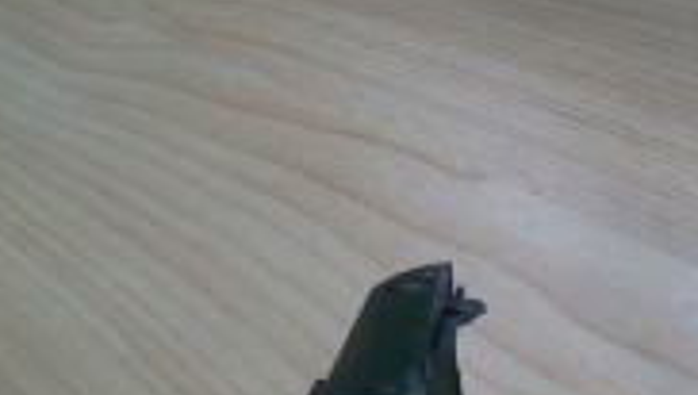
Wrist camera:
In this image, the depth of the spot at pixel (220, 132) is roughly 24 centimetres.
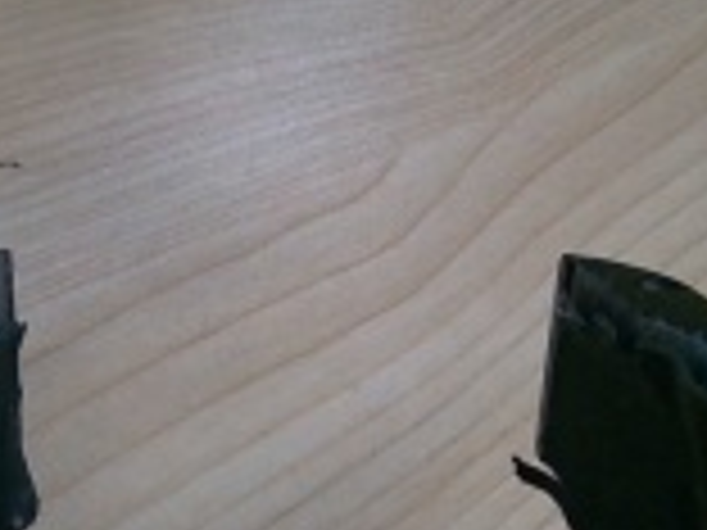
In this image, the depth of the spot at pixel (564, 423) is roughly 10 centimetres.
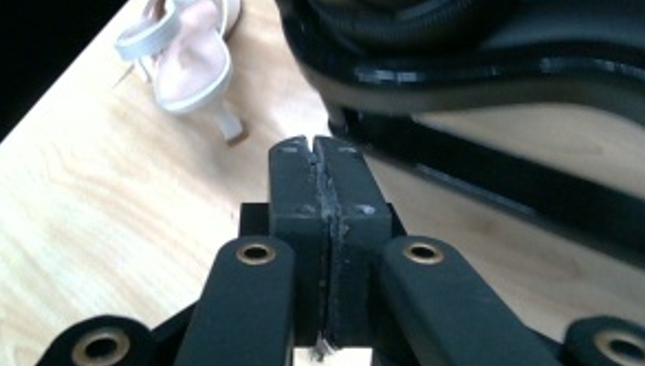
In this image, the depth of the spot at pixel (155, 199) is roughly 32 centimetres.
